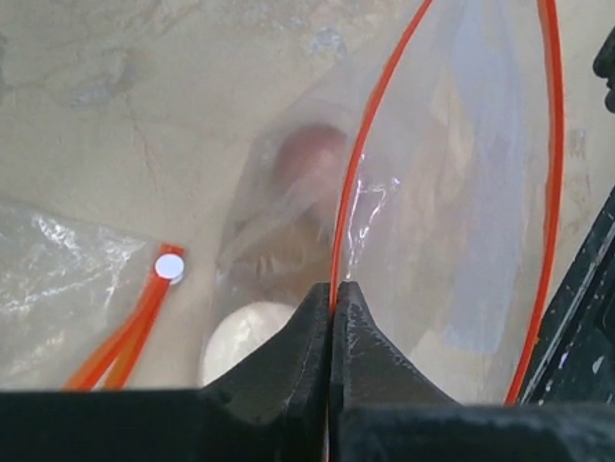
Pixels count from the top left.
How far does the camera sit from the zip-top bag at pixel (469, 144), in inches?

15.3

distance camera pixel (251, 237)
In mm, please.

350

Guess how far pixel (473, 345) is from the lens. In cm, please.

40.4

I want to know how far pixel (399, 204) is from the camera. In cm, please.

36.0

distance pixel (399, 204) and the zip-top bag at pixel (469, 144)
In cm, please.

8.0

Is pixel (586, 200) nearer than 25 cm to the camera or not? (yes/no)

no

